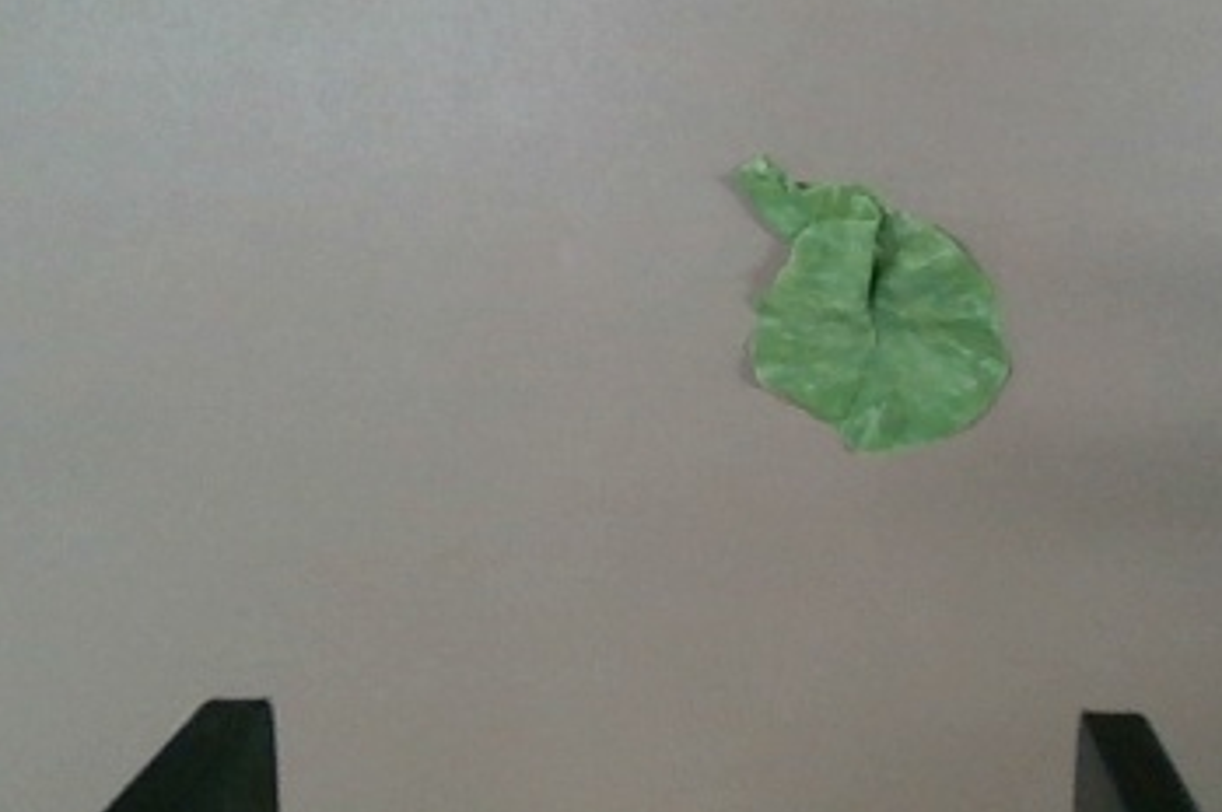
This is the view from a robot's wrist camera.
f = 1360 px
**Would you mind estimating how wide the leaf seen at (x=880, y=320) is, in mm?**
Approximately 104 mm.

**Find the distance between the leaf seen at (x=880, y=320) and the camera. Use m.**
Roughly 0.607 m.

